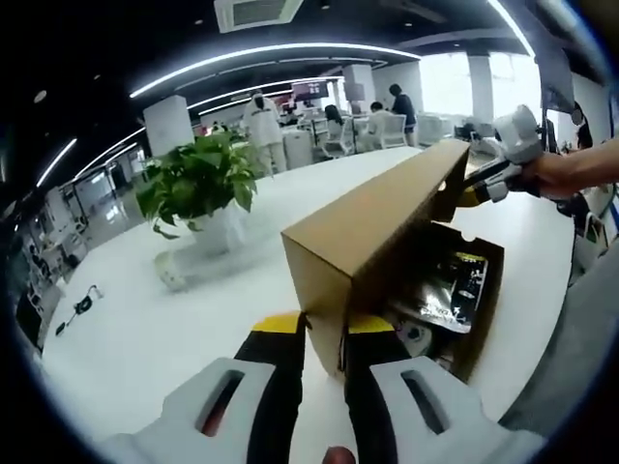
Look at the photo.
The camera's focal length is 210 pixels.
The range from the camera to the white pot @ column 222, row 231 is forty-eight centimetres.
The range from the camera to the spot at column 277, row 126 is two hundred fifty centimetres.
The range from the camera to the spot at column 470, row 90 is three hundred eight centimetres.
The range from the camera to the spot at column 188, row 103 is four hundred forty-two centimetres.
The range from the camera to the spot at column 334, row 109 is two hundred seventy-two centimetres.
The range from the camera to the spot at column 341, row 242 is eight centimetres.
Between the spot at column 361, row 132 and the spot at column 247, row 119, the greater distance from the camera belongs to the spot at column 361, row 132.
